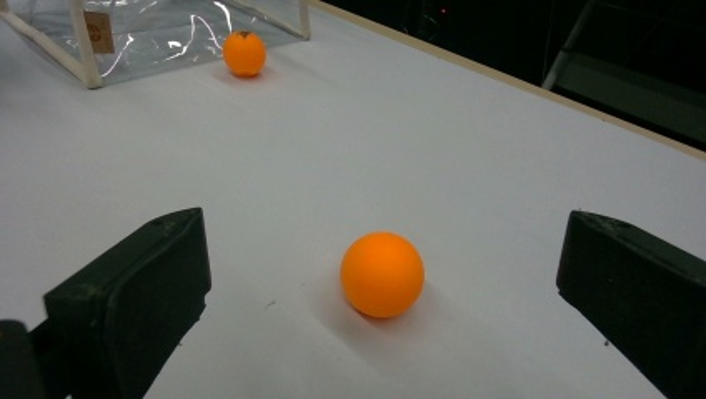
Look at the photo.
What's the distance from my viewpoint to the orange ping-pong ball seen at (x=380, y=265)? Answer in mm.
157 mm.

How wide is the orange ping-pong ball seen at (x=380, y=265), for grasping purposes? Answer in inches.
1.5 in.

